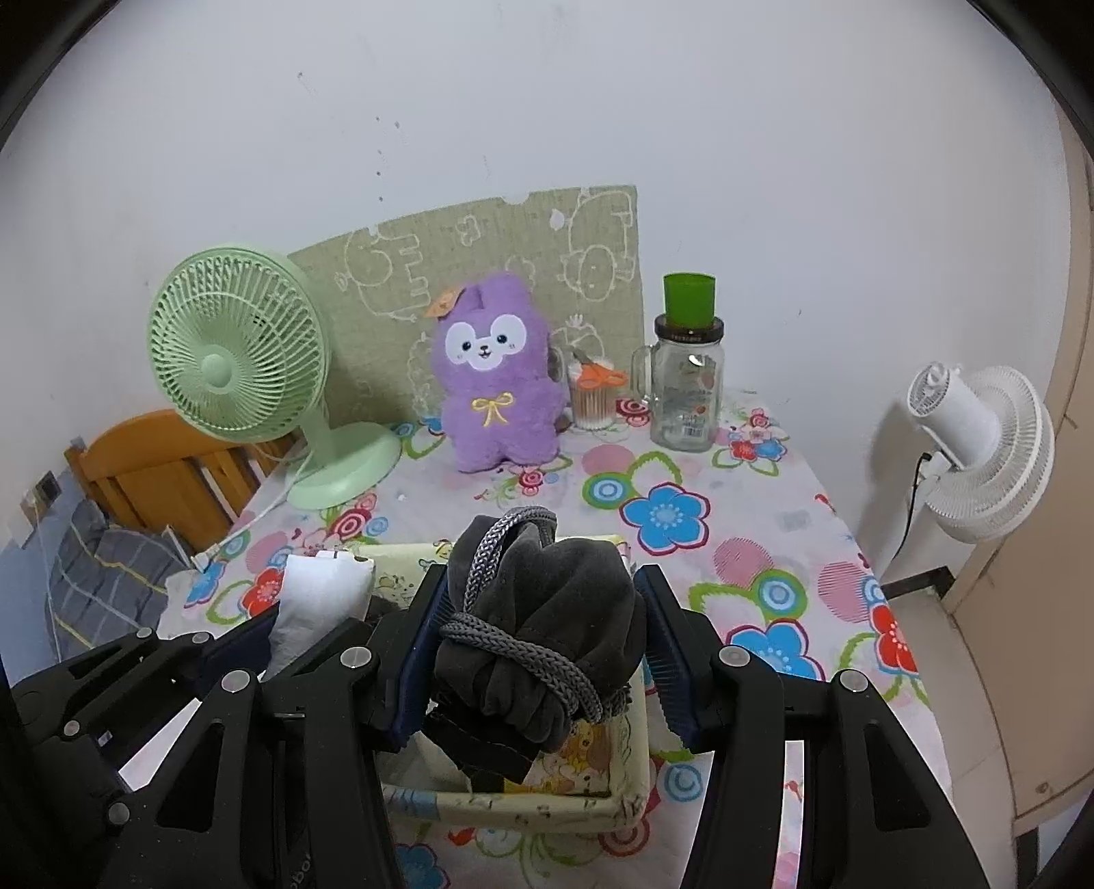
Q1. In this image, is the purple plush bunny narrower than 0.2 metres?
A1. Yep

Q2. Which of the cartoon-print fabric bin and the purple plush bunny is at the front, depth-wise?
A2. The cartoon-print fabric bin

